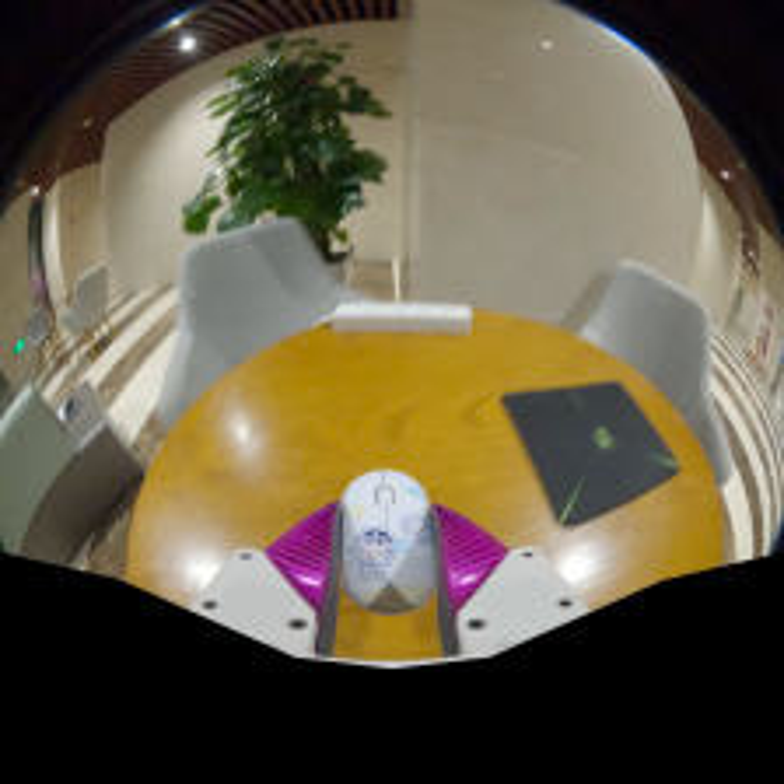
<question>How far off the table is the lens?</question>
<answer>26.1 cm</answer>
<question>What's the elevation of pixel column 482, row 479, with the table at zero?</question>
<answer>0.0 cm</answer>
